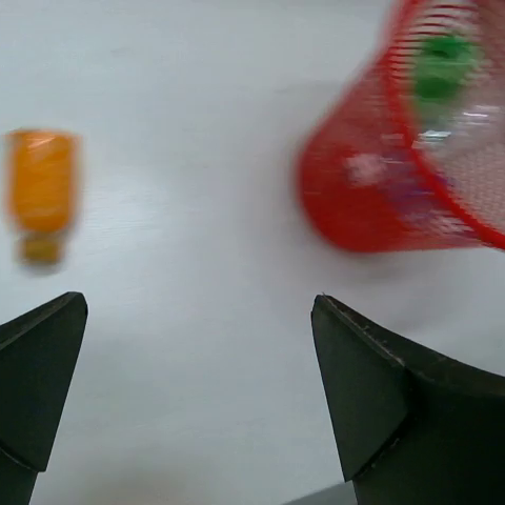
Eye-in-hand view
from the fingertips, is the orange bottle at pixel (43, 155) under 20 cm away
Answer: No.
